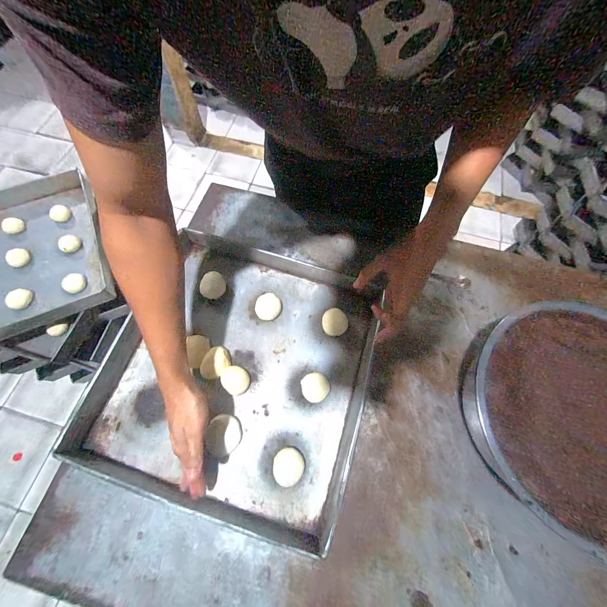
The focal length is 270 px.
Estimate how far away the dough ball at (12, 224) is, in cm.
80.1
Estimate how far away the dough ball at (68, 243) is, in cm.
78.4
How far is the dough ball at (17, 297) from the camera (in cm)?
71.7
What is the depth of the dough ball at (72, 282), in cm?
74.5
